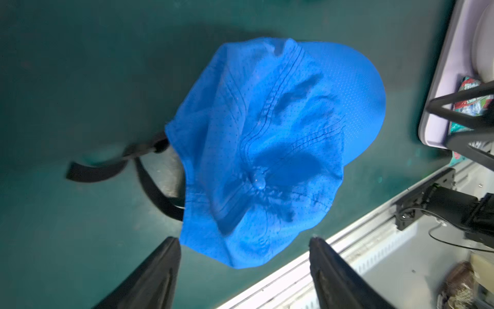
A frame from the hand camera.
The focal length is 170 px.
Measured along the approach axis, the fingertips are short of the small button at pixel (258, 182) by 49 mm.
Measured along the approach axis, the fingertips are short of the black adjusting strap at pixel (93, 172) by 66 mm.
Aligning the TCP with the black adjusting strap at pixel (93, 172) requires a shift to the left.
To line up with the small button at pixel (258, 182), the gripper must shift right.
